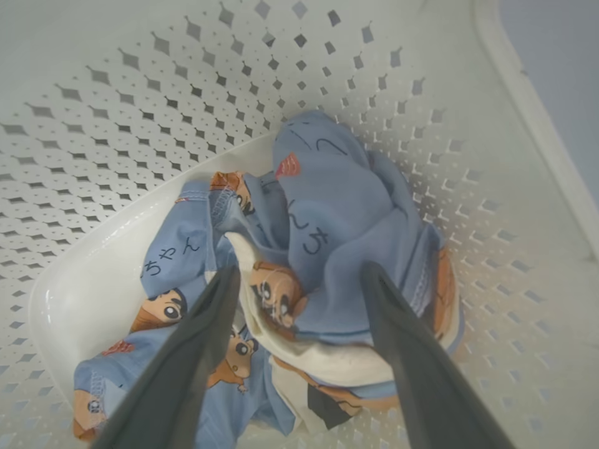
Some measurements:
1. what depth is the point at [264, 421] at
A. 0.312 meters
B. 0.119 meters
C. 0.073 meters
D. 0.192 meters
D.
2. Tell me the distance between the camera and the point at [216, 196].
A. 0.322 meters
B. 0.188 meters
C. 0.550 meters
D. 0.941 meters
B.
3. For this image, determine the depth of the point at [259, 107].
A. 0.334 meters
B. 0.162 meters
B.
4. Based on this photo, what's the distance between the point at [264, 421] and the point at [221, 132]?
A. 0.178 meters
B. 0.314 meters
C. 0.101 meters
A.
